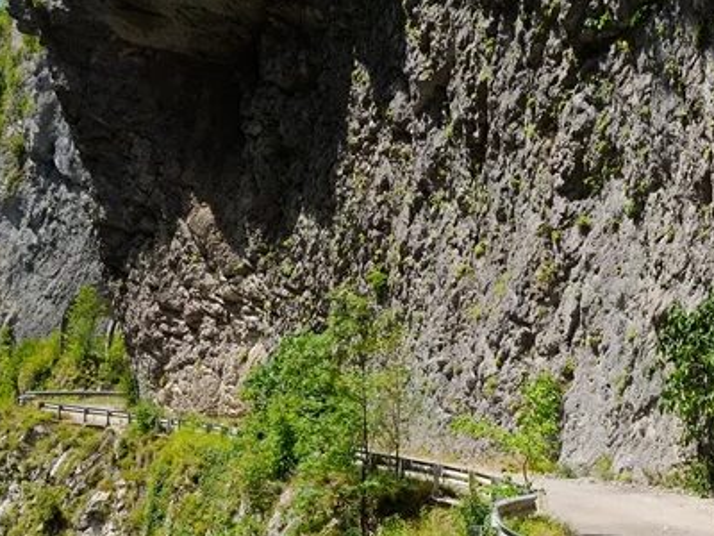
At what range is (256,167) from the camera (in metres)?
40.5

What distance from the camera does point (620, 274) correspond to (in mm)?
22793

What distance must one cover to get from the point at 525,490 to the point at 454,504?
1.01m

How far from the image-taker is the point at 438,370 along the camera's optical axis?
96.9ft

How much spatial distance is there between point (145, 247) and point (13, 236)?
14.6 m

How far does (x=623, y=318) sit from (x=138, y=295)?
2803cm

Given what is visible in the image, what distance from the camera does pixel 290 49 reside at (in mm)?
38897

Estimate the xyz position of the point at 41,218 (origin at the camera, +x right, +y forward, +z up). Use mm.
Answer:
(-15070, 55680, 2212)

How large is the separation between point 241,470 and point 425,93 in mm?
15083

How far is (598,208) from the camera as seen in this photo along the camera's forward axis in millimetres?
24146

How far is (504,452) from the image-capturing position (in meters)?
24.9

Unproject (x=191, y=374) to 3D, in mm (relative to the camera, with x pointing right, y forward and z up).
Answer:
(-6302, 43191, -4177)

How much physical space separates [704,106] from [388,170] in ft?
46.1

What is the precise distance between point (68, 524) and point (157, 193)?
57.4ft

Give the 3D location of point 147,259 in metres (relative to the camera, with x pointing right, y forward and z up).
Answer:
(-8.34, 45.73, 0.22)

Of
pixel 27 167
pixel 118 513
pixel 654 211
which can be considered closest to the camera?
pixel 654 211

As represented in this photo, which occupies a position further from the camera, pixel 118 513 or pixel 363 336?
pixel 118 513

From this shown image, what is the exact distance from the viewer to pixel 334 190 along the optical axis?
3614 centimetres

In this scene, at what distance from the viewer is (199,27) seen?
130ft

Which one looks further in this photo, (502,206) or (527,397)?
(502,206)

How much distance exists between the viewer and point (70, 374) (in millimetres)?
51419

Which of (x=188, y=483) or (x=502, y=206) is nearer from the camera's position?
(x=188, y=483)

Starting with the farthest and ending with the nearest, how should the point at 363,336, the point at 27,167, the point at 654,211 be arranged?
the point at 27,167 > the point at 654,211 > the point at 363,336
